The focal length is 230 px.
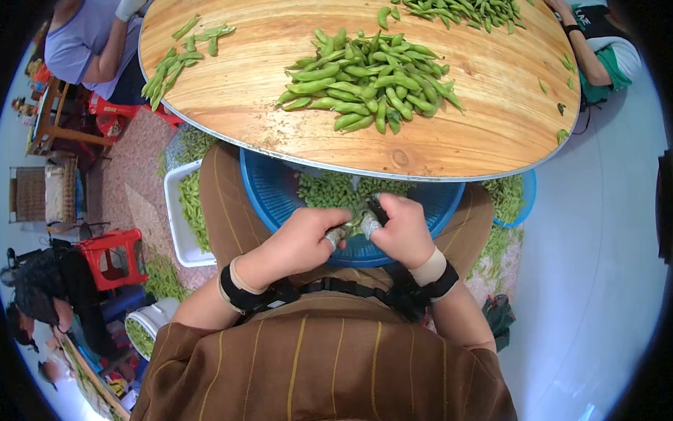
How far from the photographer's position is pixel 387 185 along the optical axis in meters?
0.49

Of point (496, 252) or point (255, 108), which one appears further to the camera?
point (496, 252)

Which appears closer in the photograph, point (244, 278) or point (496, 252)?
point (244, 278)

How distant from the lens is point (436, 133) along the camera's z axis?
9.24 inches

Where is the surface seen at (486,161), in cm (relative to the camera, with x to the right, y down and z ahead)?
(19.2, -6.2, 23.5)

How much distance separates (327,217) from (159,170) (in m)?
1.25

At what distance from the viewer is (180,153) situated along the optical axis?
97.7 cm

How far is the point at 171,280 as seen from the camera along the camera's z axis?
39.84 inches

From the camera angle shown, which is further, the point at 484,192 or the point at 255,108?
the point at 484,192

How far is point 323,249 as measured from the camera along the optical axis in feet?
0.83

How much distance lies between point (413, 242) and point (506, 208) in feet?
2.86

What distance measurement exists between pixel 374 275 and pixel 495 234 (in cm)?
99.8

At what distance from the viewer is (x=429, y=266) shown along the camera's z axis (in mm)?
268

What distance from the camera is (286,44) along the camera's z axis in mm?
228

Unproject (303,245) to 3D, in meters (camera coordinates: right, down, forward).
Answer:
(-0.036, 0.038, 0.244)

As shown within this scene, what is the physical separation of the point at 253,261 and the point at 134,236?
1.31m

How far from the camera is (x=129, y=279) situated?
92.0 centimetres

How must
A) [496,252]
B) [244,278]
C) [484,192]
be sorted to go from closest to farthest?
[244,278] → [484,192] → [496,252]

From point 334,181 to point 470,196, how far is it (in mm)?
290

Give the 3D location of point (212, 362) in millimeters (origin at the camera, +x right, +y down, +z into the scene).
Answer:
(-106, 132, 138)

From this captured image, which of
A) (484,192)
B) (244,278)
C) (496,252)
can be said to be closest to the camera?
(244,278)

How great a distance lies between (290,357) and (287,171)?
1.345ft

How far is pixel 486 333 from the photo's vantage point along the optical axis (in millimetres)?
253
